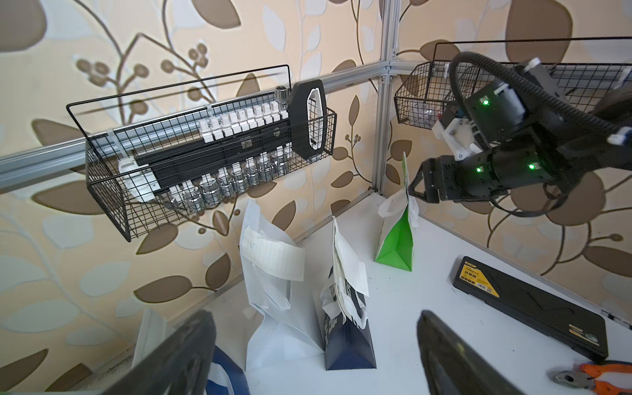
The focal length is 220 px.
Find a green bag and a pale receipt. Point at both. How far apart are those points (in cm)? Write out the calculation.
Green bag: pixel (398, 210), depth ≈ 52.3 cm
Pale receipt: pixel (279, 258), depth ≈ 44.4 cm
Difference across the image ≈ 28.2 cm
Depth difference = 52.3 - 44.4 = 7.9 cm
Total distance = sqrt(difference across the image^2 + depth difference^2) = sqrt(28.2^2 + 7.9^2) = 29.3 cm
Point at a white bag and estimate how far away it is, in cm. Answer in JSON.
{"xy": [286, 338], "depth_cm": 44.5}
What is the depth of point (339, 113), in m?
0.652
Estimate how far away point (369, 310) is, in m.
0.516
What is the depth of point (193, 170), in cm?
31.0
